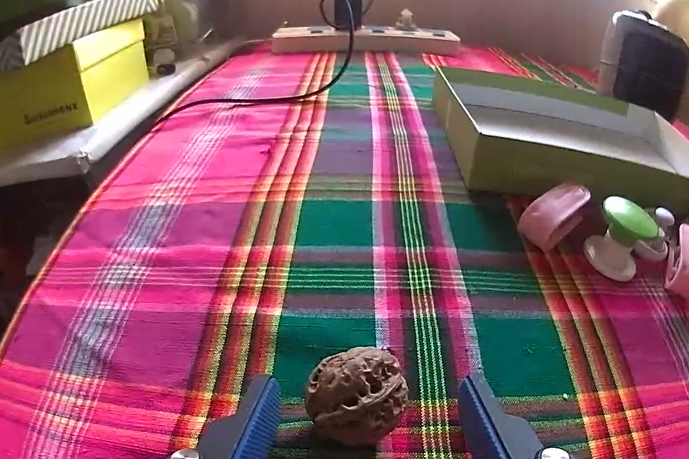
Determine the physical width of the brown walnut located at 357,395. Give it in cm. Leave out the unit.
3.0

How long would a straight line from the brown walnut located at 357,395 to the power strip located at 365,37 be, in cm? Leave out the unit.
48.5

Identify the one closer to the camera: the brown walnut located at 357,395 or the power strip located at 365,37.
brown walnut

